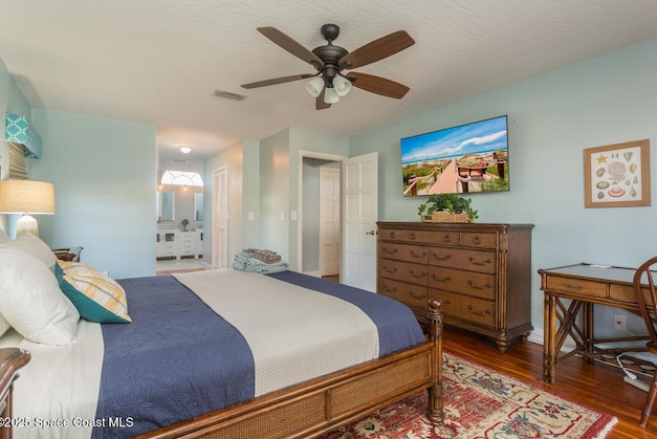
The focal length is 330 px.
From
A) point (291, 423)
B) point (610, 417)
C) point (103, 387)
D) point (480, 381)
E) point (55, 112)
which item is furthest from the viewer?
point (55, 112)

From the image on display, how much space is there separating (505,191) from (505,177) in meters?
0.16

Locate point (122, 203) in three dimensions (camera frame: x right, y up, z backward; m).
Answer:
(-2.78, 0.21, -4.40)

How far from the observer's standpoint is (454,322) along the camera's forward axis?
120 inches

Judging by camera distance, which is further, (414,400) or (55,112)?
(55,112)

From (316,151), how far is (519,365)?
3589mm

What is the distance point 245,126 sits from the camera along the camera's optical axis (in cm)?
463

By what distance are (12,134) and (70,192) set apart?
1382 millimetres

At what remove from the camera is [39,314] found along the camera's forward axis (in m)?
1.19

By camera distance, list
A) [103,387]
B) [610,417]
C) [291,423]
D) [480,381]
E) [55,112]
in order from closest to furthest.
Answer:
1. [103,387]
2. [291,423]
3. [610,417]
4. [480,381]
5. [55,112]

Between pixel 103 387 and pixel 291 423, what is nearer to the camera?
pixel 103 387

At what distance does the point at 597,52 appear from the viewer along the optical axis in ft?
8.43

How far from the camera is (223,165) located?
21.1 feet

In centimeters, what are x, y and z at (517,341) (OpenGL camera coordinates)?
(173, -111, -301)

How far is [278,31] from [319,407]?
5.97ft

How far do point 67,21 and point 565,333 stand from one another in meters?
4.05

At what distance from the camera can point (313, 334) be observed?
1454 millimetres

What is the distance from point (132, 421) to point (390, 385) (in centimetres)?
112

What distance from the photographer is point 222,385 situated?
1.18 metres

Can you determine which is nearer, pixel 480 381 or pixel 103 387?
pixel 103 387

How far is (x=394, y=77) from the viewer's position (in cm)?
296

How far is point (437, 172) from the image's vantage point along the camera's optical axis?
12.1 ft

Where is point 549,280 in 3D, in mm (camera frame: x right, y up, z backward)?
(1570, -432, -2335)
